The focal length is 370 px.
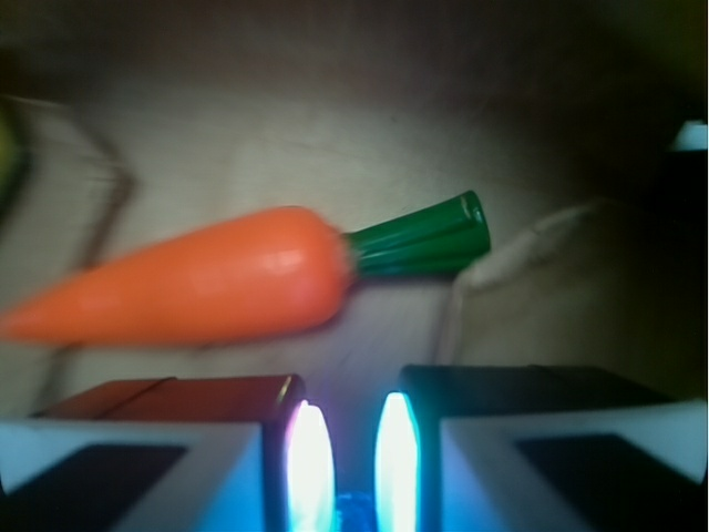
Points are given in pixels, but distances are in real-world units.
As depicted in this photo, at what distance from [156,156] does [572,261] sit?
122 millimetres

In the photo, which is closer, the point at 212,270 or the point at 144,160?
the point at 212,270

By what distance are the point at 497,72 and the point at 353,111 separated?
0.039 meters

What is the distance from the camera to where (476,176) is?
0.100 meters

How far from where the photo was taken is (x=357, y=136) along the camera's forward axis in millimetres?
103

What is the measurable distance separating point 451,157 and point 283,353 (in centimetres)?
7.1

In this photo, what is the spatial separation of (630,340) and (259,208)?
108 millimetres

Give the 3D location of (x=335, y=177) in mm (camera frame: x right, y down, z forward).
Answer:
(0, -27, 104)

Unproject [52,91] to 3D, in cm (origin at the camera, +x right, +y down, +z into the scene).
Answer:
(-9.4, -5.9, 11.1)

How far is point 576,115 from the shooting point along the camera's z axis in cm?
9.0

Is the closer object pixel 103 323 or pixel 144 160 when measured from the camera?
pixel 103 323

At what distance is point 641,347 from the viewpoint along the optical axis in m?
0.091

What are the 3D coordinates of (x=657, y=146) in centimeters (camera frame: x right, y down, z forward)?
(8.2, -3.2, 8.5)

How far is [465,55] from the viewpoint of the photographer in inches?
3.46

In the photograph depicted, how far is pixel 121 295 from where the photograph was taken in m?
0.086

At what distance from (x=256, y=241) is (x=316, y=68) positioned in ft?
0.176

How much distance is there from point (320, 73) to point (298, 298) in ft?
0.209

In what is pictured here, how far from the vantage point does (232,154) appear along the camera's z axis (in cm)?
10.7

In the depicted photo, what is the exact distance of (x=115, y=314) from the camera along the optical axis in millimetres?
86

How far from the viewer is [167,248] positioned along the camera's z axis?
0.087 meters
